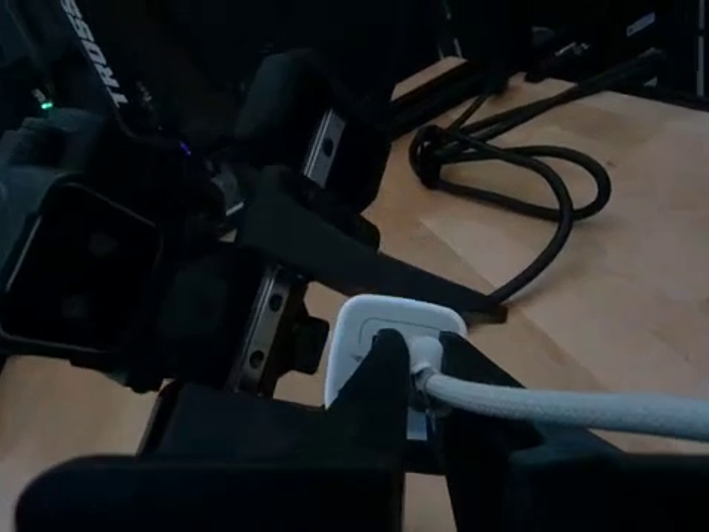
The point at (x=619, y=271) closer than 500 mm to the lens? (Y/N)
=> Y.
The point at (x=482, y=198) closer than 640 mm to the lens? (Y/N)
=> Y.
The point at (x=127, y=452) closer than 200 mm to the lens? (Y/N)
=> N.
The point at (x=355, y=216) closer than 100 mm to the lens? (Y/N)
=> N.
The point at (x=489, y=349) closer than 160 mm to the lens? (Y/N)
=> N.
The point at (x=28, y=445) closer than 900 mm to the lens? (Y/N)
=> Y.
